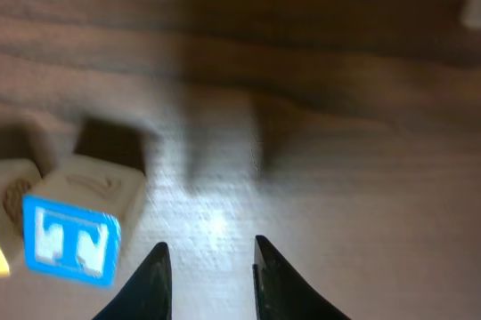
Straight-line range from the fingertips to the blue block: 42 millimetres.
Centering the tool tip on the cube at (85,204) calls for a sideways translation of 36 millimetres left.
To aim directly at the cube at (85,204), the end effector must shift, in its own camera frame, up.
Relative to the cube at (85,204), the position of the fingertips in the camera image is lower.
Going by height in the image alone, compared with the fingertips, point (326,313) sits lower.
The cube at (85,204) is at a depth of 88 millimetres.
